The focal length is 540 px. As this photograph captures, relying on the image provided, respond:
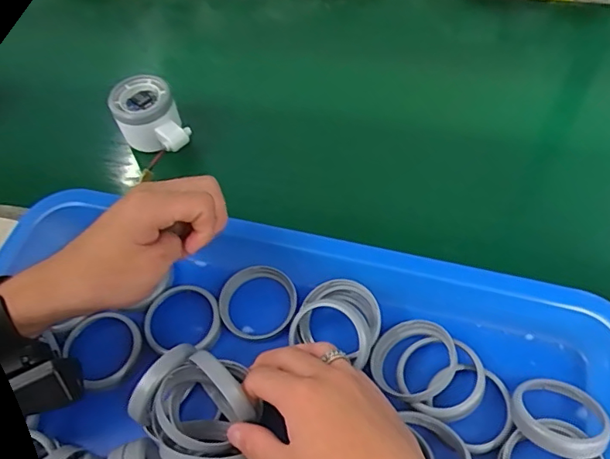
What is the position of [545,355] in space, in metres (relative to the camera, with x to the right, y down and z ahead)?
(0.175, 0.092, 0.391)

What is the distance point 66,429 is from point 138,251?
0.516 feet

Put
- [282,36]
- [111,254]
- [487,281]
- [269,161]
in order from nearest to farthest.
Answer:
[111,254]
[487,281]
[282,36]
[269,161]

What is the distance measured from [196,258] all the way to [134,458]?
159mm

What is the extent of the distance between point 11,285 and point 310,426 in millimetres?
198

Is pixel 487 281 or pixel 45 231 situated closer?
pixel 487 281

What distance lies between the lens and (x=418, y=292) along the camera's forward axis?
1.307 feet

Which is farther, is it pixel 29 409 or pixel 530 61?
pixel 530 61

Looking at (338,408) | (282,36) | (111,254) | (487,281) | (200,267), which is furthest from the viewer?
(282,36)

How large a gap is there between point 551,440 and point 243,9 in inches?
24.45

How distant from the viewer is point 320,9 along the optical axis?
2.439 ft

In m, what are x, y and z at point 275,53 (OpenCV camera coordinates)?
(-0.047, -0.276, 0.846)

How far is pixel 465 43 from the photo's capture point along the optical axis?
731 millimetres

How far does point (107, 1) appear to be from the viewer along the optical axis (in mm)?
757

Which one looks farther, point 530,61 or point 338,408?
point 530,61

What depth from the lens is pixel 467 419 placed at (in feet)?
1.183

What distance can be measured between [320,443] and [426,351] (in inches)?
5.75

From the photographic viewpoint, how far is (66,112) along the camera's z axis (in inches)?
23.93

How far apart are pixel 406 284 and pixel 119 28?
650 mm

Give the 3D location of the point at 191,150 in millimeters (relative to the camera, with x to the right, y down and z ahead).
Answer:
(-115, -79, 543)

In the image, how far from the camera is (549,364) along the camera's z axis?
38.7 cm

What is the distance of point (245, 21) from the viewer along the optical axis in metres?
0.751

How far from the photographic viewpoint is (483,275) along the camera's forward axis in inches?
15.33
